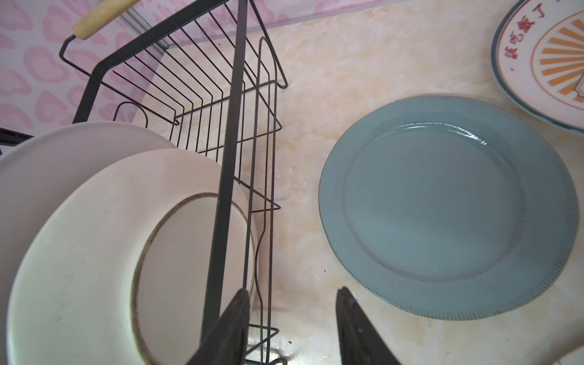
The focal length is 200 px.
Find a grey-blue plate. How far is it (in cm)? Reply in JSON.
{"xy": [443, 205], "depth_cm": 22.0}
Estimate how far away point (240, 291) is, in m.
0.098
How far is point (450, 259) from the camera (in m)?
0.203
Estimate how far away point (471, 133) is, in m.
0.221
